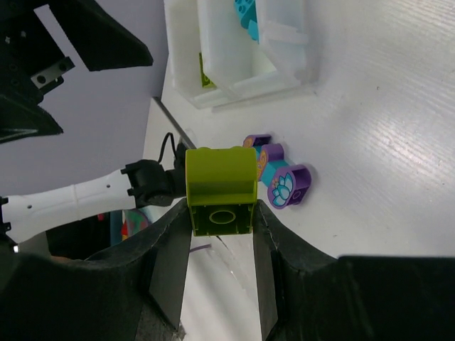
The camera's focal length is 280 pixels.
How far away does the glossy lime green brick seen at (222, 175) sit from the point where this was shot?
12.0 centimeters
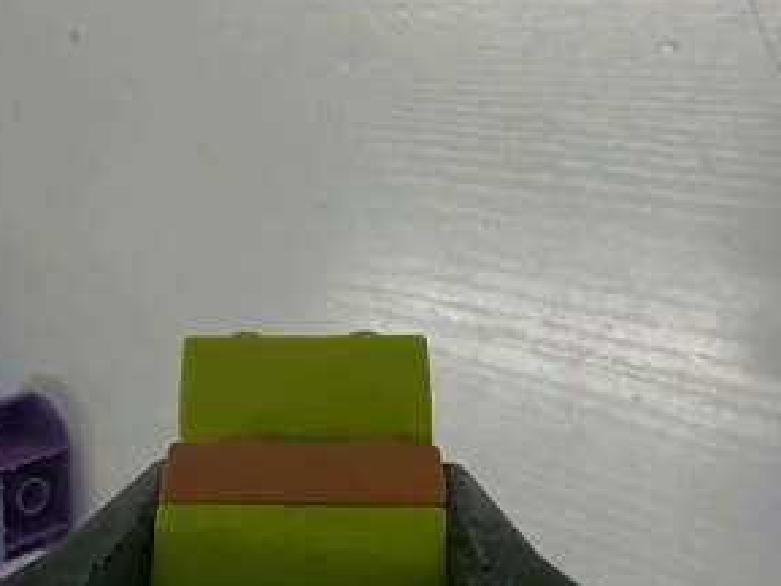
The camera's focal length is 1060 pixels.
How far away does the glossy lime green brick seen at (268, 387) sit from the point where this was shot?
13.3 centimeters
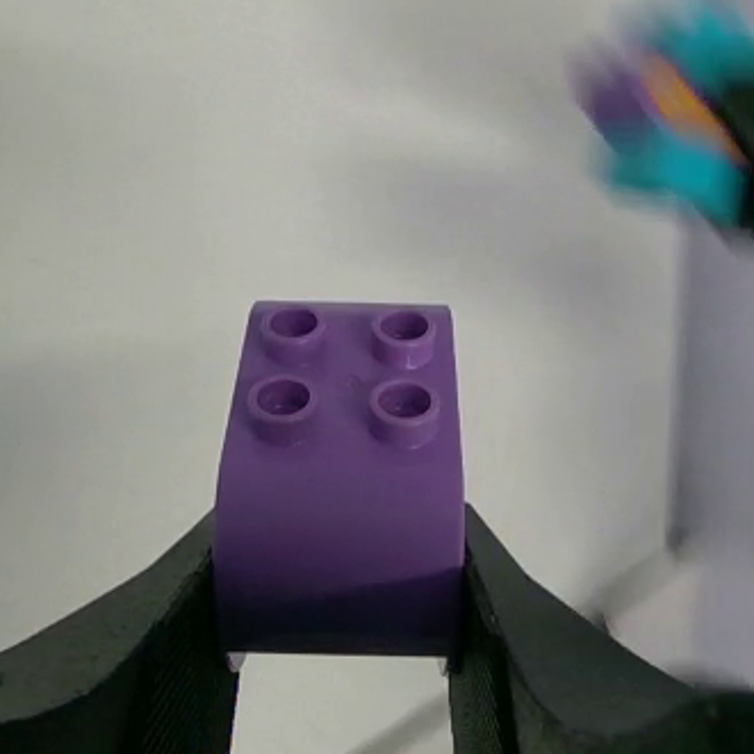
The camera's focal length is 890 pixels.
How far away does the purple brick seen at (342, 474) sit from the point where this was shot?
11.9 centimeters
